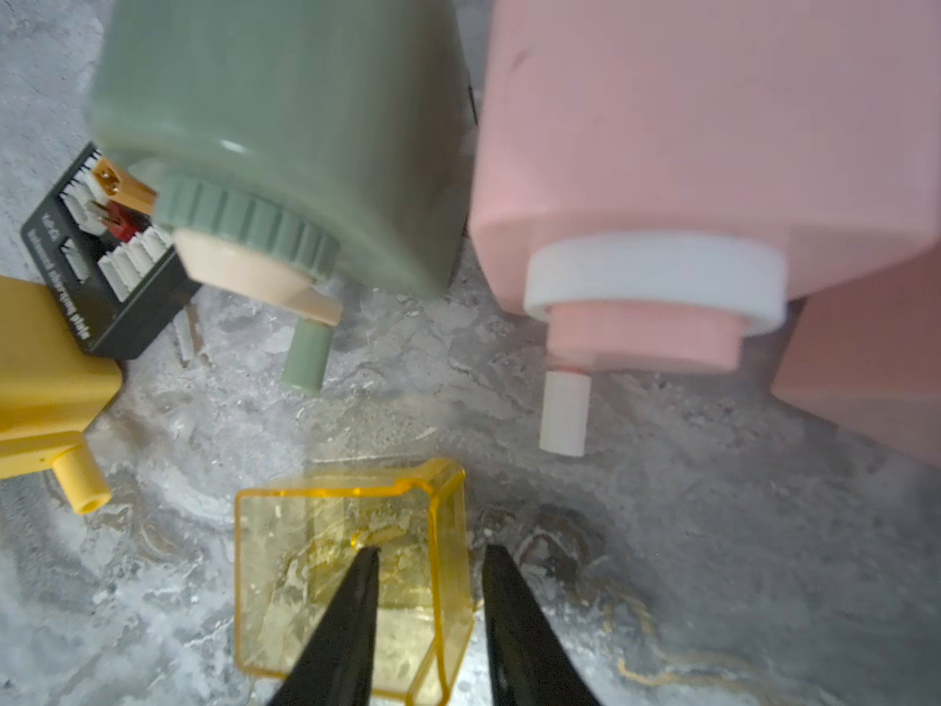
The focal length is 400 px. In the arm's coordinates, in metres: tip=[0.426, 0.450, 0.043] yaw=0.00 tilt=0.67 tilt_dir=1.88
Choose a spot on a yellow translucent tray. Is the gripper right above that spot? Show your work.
Yellow translucent tray: pixel (305, 525)
Where the gripper would land: (437, 571)
Offset right in the picture ≈ -0.051 m
Offset up in the picture ≈ 0.000 m
Picture right, in the arm's axes = (cos(yaw), sin(yaw)) = (cos(0.00), sin(0.00)) = (1.000, 0.000)
Picture up, in the arm's axes = (-sin(yaw), cos(yaw)) = (0.000, 1.000)
Move = offset right × picture right + offset up × picture up = -0.051 × (1.000, 0.000) + 0.000 × (0.000, 1.000) = (-0.051, 0.000) m
Goal = tip + move = (0.426, 0.450) + (-0.051, 0.000) = (0.375, 0.450) m
Length of the move = √((-0.051)² + 0.000²) = 0.051 m
Lined up (within 0.02 m)? 0.051 ≥ 0.02, so no
